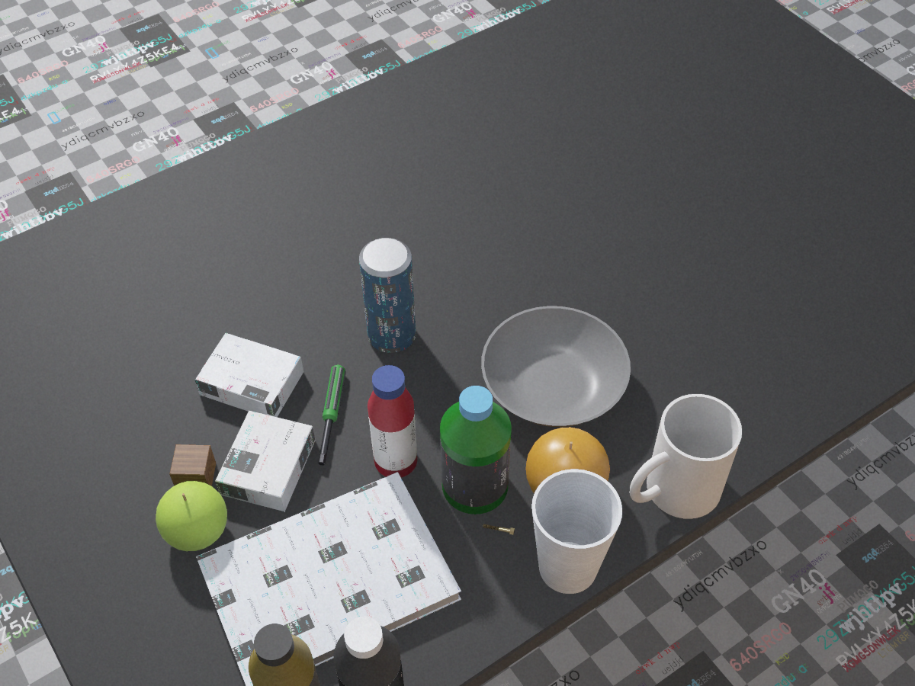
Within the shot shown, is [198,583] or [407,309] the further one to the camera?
[407,309]

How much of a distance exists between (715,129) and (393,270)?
1.787 feet

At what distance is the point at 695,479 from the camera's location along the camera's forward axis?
1.063m

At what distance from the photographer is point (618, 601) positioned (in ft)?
5.734

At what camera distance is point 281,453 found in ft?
3.734

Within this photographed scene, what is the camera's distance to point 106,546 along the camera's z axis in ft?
3.636

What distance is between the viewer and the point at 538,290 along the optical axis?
4.269 feet

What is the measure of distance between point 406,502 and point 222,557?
0.181 metres

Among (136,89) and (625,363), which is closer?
(625,363)

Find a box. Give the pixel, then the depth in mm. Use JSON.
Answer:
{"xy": [249, 376], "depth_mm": 1196}

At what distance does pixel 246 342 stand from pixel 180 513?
227mm

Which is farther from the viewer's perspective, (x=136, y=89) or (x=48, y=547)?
(x=136, y=89)

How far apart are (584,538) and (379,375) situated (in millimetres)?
250

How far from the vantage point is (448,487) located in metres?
1.110

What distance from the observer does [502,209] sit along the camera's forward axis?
1.379 m

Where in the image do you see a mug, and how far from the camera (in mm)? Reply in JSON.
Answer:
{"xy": [682, 472], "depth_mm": 1062}

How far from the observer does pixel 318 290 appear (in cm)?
130.3

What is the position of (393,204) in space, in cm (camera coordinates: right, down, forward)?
(-7.8, -16.7, 138.6)

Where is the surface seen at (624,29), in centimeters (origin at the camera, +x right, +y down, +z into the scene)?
(23.0, -43.4, 158.8)
